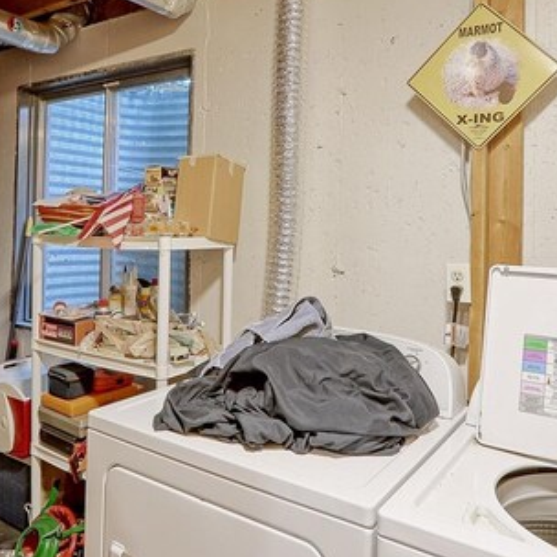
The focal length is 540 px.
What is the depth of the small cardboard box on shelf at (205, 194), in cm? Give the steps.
Endpoints: (211, 154), (211, 240)
Actual span ≈ 33.2 cm
Span in the image = 240 − 154 = 86 px
Depth = focal length × actual span / span in the image = 540 × 33.2 / 86 = 208.5 cm
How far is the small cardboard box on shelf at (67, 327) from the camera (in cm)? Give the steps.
Endpoints: (39, 325), (94, 328)
Actual span ≈ 21.1 cm
Span in the image = √((94 − 39)² + (328 − 325)²) = 55 px
Depth = focal length × actual span / span in the image = 540 × 21.1 / 55 = 207.2 cm
